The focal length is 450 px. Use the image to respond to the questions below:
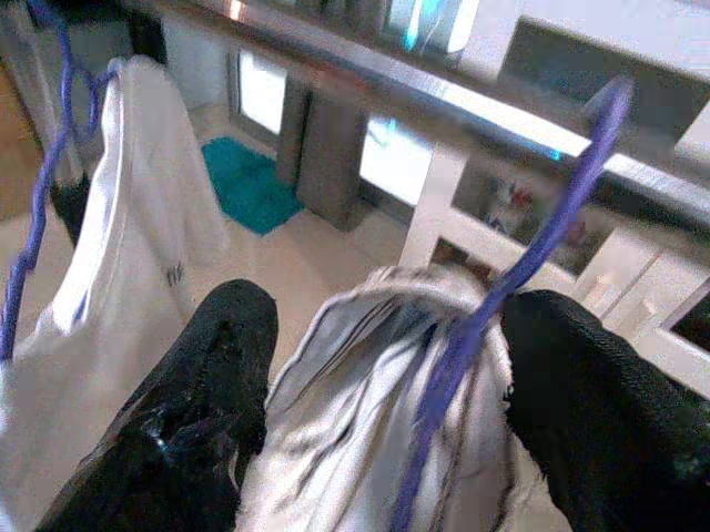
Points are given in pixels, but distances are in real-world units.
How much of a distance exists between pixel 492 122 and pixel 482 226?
0.697 metres

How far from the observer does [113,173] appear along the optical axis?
29.1cm

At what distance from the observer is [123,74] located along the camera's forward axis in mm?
292

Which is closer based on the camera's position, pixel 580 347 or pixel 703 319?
pixel 580 347

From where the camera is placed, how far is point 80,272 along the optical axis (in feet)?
0.878

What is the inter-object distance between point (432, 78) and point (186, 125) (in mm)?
314

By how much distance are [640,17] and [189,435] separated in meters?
0.619

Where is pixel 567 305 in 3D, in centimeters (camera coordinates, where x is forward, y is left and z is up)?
(8.6, -4.1, -0.8)

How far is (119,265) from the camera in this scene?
29.3cm

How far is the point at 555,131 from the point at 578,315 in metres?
0.048

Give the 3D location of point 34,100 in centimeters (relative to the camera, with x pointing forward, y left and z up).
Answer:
(28.0, 20.9, 10.6)

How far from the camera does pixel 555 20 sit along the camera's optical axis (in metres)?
0.540

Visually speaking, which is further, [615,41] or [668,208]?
[615,41]

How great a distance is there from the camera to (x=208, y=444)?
63mm

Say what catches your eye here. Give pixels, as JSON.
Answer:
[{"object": "purple hanger", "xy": [523, 278]}]

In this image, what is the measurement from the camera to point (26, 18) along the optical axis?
25.9cm

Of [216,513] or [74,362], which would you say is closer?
[216,513]

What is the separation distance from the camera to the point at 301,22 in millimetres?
131
